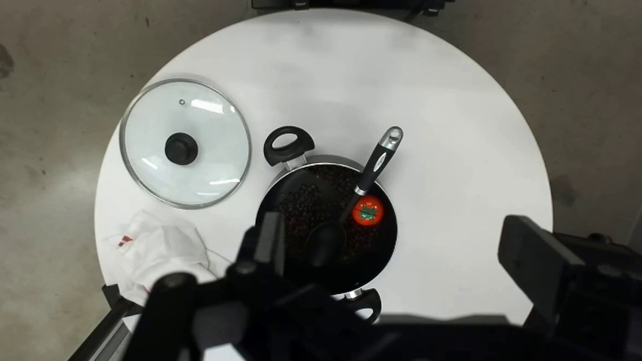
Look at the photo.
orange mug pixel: Not visible.
